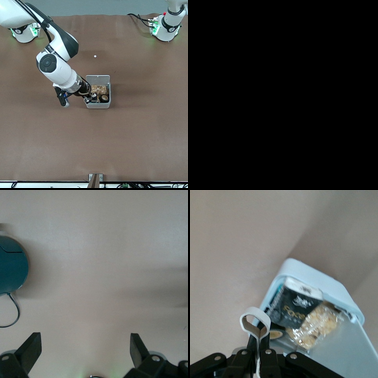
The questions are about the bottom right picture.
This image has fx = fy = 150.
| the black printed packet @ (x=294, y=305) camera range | 7.9 in |
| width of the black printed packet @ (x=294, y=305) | 2.0 in |
